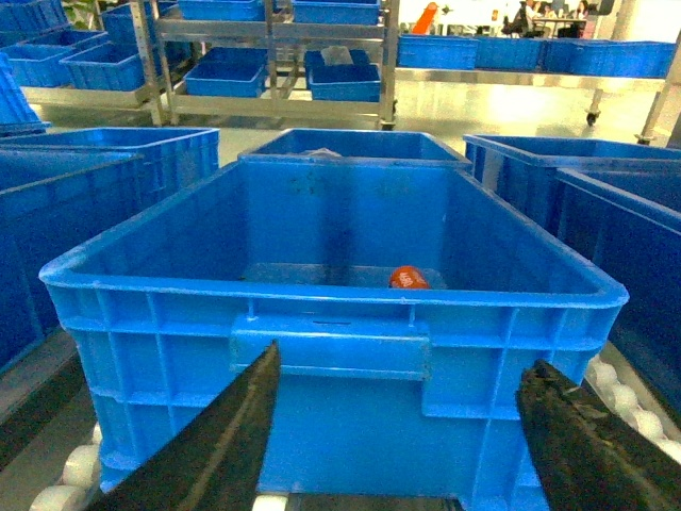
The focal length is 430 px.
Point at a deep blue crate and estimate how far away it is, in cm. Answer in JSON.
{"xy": [181, 330], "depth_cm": 22.7}
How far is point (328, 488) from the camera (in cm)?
28.2
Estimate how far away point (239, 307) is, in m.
0.223
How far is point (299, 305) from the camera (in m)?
0.221
